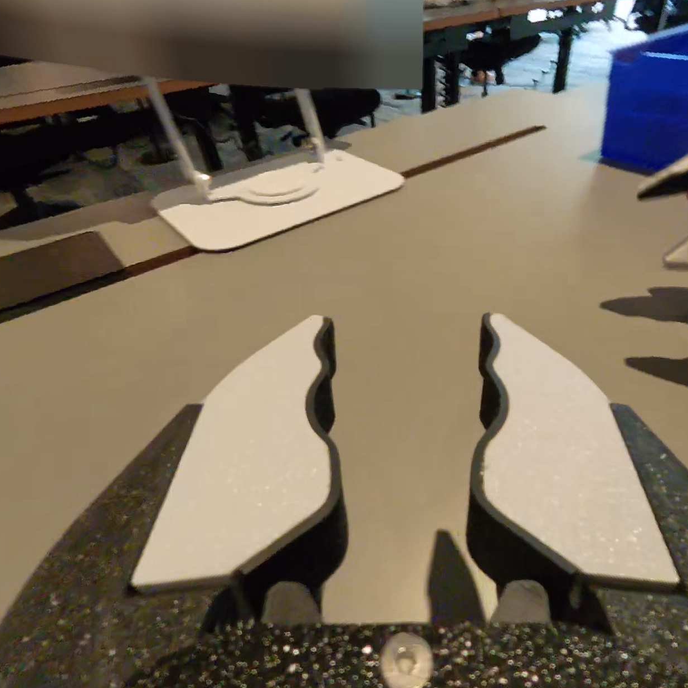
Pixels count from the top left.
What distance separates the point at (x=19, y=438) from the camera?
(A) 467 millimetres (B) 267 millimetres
B
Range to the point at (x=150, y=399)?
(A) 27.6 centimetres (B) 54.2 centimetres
A
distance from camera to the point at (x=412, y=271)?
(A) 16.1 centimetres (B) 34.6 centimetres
B
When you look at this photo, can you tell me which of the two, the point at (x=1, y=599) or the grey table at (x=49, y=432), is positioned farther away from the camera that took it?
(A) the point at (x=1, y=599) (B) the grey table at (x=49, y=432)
B
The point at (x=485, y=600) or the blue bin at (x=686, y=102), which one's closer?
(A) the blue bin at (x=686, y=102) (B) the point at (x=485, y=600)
B
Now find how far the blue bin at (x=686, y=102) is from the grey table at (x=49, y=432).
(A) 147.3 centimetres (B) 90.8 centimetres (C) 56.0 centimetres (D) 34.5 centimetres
C
